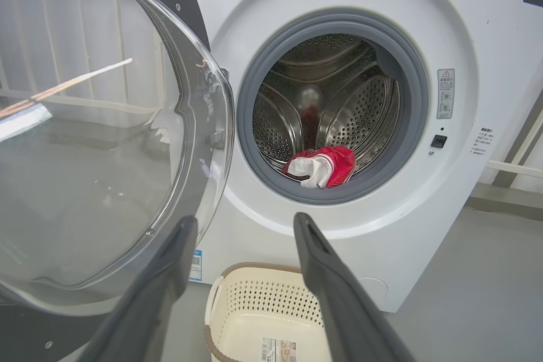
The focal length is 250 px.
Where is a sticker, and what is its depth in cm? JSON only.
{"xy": [446, 74], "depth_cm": 36.1}
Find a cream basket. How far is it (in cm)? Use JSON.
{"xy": [263, 308], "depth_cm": 57.3}
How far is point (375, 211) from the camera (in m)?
0.486
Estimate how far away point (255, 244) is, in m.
0.528
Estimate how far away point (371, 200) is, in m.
0.479
